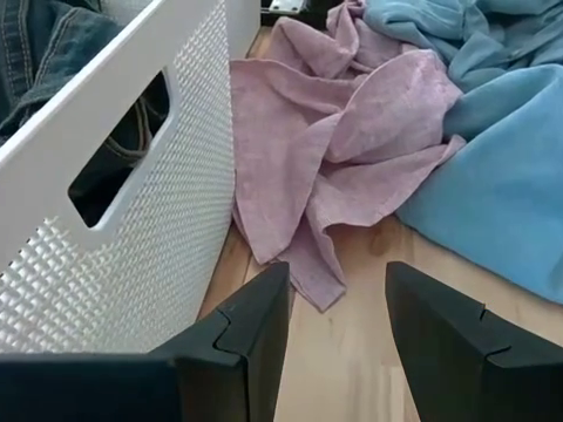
relative to the pink garment at pixel (344, 176), is the teal garment at pixel (553, 123) left or right in the picture?
right

Looking at the photo, should the gripper move up or down to increase its distance from the teal garment at pixel (553, 123)?
down

